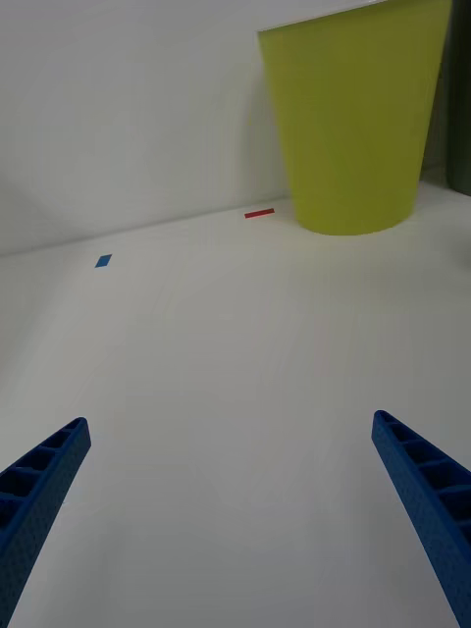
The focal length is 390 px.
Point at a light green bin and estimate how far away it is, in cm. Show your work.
Pixel: (351, 118)
Opposite edges: (352, 8), (392, 226)
Apparent size = sqrt((392 - 352)**2 + (226 - 8)**2) = 222 px
Actual size ~ 23.3 cm
Depth = focal length * actual size / apparent size = 390 * 23.3 / 222 = 40.9 cm
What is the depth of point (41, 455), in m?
0.138
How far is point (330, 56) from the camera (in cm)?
36.0
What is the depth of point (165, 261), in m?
0.529
